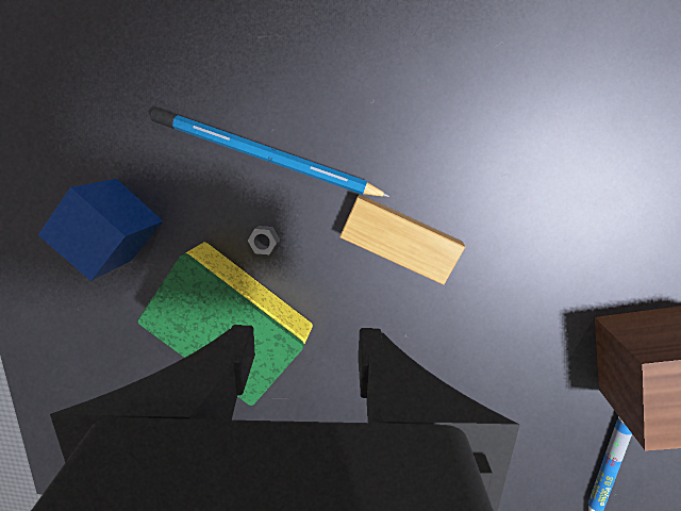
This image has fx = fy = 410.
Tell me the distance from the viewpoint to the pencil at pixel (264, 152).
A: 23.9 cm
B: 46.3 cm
A
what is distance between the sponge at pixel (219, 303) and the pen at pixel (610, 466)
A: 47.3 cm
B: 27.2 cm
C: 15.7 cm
B
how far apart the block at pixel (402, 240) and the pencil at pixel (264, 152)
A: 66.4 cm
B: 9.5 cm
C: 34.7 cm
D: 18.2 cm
B
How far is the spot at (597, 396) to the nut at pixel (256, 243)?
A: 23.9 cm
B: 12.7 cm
A
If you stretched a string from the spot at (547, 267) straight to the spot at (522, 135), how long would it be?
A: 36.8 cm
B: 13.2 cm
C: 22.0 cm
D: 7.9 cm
D
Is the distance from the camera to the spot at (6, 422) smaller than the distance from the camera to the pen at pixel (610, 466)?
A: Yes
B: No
B
